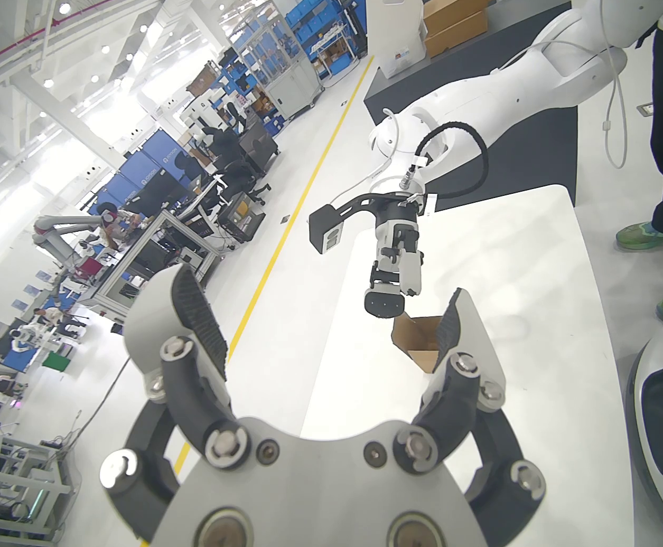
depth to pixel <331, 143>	361 cm
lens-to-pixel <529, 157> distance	113 cm
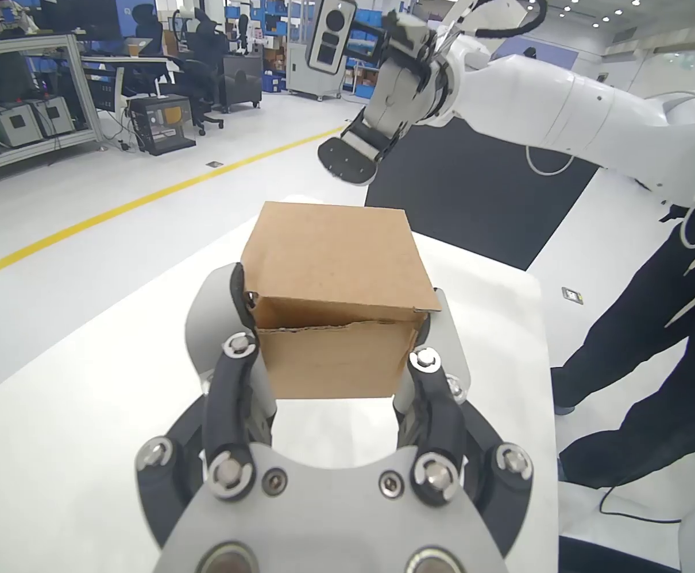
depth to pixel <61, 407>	26 cm
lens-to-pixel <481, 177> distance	100 cm
